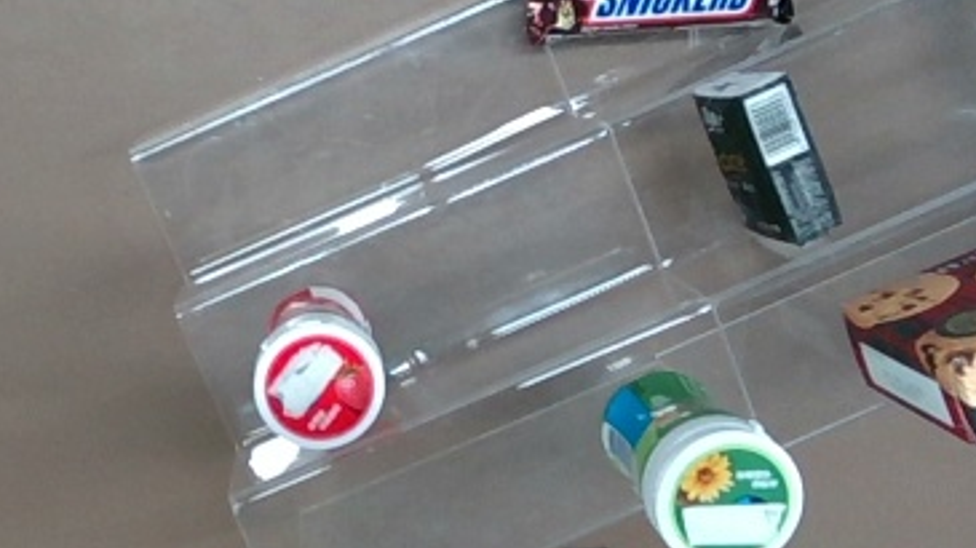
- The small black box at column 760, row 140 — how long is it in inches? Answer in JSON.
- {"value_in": 3.2}
